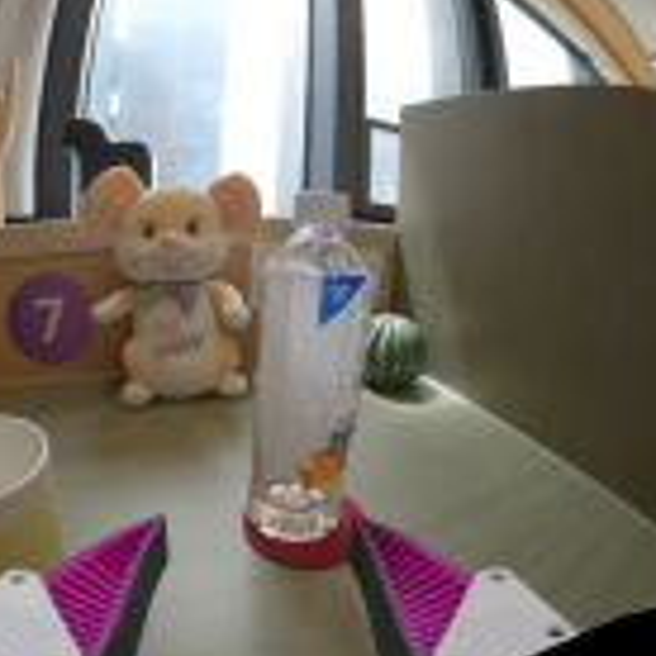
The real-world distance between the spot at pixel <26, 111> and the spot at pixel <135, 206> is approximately 53 cm.
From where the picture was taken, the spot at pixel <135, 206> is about 39 cm away.
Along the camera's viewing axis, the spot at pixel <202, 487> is 30 cm out.
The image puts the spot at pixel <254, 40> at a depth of 103 cm.
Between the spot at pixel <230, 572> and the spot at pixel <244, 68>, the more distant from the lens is the spot at pixel <244, 68>.
